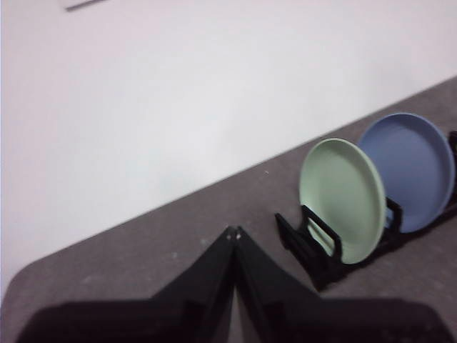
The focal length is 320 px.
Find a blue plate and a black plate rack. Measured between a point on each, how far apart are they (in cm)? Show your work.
Blue plate: at (408, 149), depth: about 54.0 cm
Black plate rack: at (325, 268), depth: about 51.4 cm
Offset in the image plane: about 23.8 cm
Depth offset = 54.0 - 51.4 = 2.6 cm
Distance = sqrt(offset in the image plane^2 + depth offset^2) = sqrt(23.8^2 + 2.6^2) = 23.9 cm
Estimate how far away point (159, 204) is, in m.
0.825
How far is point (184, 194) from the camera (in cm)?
83.6
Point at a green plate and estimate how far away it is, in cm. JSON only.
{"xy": [341, 189], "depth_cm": 53.3}
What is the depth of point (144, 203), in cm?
80.7
